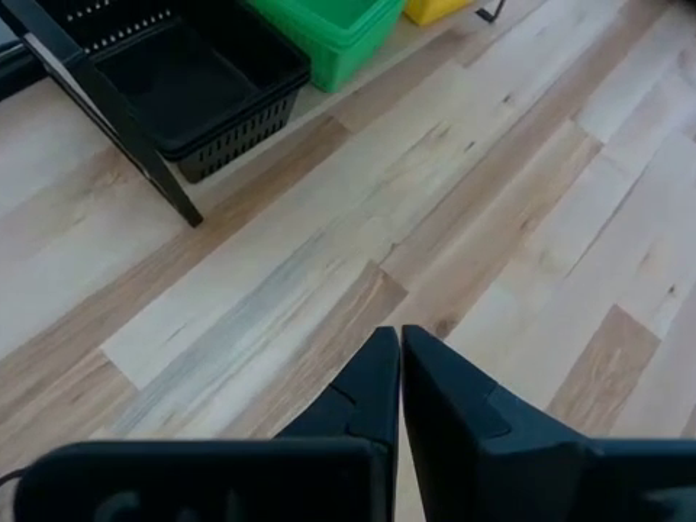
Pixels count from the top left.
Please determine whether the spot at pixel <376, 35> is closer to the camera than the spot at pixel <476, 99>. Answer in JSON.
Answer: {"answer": true}
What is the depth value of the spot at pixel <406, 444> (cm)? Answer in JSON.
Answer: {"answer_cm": 32.3}
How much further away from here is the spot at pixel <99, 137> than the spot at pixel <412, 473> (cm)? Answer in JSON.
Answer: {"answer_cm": 7.9}
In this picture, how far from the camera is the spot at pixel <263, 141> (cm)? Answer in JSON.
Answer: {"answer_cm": 35.5}
